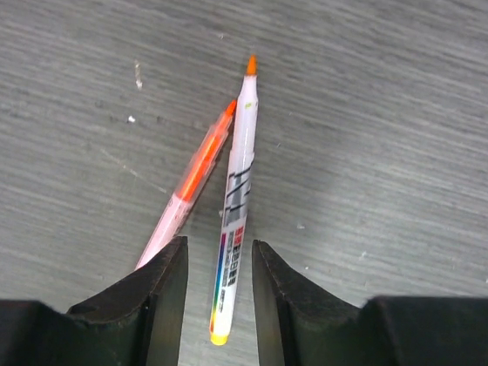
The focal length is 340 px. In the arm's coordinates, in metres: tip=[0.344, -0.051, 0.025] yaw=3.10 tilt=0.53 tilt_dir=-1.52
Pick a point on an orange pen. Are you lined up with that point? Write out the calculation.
Orange pen: pixel (202, 161)
Where the gripper would land: (218, 242)
Offset right in the picture ≈ -0.007 m
Offset up in the picture ≈ 0.037 m
Picture right, in the arm's axes = (cos(yaw), sin(yaw)) = (cos(3.10), sin(3.10)) = (-0.999, 0.042)
Picture up, in the arm's axes = (-sin(yaw), cos(yaw)) = (-0.042, -0.999)
Move = offset right * picture right + offset up * picture up = -0.007 * (-0.999, 0.042) + 0.037 * (-0.042, -0.999) = (0.005, -0.037) m
Goal = tip + move = (0.344, -0.051) + (0.005, -0.037) = (0.349, -0.088) m
Length of the move = sqrt(0.005^2 + (-0.037)^2) = 0.037 m
Lined up (within 0.02 m)? 0.037 >= 0.02, so no
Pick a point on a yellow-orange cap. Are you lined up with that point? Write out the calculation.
Yellow-orange cap: pixel (251, 69)
Where the gripper would land: (218, 242)
Offset right in the picture ≈ 0.011 m
Offset up in the picture ≈ 0.072 m
Picture right, in the arm's axes = (cos(yaw), sin(yaw)) = (cos(3.10), sin(3.10)) = (-0.999, 0.042)
Picture up, in the arm's axes = (-sin(yaw), cos(yaw)) = (-0.042, -0.999)
Move = offset right * picture right + offset up * picture up = 0.011 * (-0.999, 0.042) + 0.072 * (-0.042, -0.999) = (-0.014, -0.071) m
Goal = tip + move = (0.344, -0.051) + (-0.014, -0.071) = (0.330, -0.122) m
Length of the move = sqrt((-0.014)^2 + (-0.071)^2) = 0.072 m
Lined up (within 0.02 m)? 0.072 >= 0.02, so no
